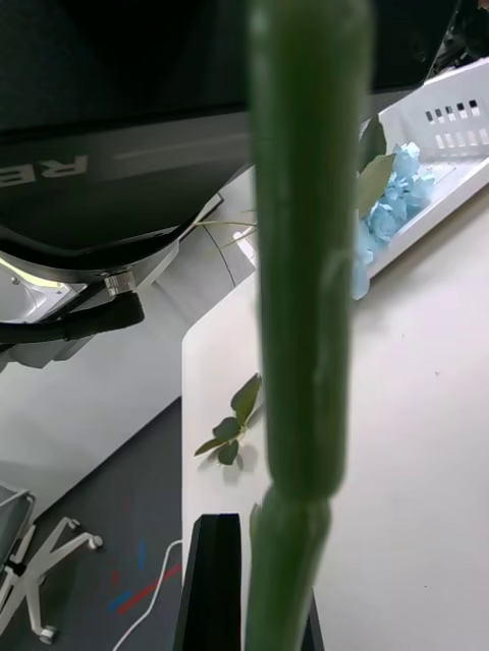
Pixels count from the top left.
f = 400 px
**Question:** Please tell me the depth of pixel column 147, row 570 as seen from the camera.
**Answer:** 5.4 feet

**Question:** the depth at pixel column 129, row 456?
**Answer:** 8.5 feet

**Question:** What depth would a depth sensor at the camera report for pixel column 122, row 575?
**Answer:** 5.7 feet

